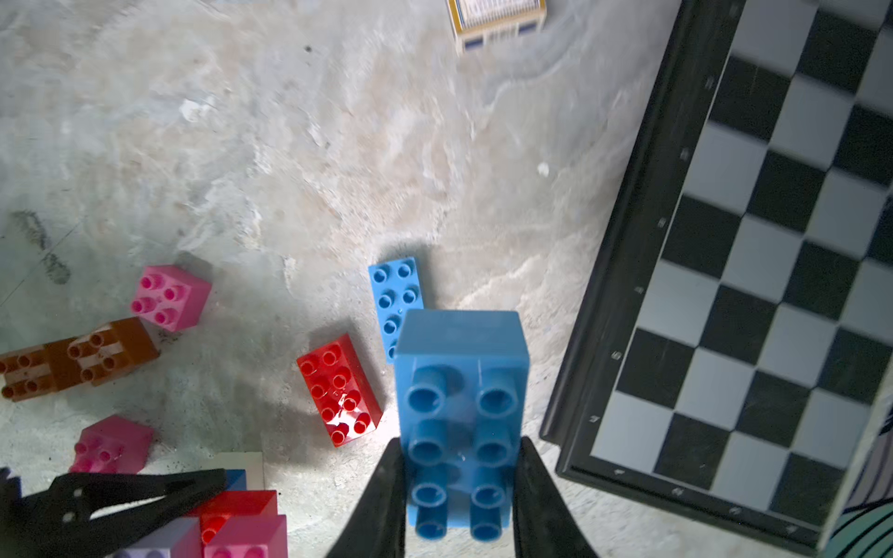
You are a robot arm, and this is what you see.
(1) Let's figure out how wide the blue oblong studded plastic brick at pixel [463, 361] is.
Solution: around 3.1 centimeters
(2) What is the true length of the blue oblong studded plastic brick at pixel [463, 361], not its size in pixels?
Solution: around 6.1 centimeters
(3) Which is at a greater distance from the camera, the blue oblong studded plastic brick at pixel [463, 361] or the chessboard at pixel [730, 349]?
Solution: the chessboard
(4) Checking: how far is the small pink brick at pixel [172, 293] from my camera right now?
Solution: around 20.3 centimeters
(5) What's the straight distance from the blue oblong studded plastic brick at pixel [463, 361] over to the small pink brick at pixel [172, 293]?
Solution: around 22.5 centimeters
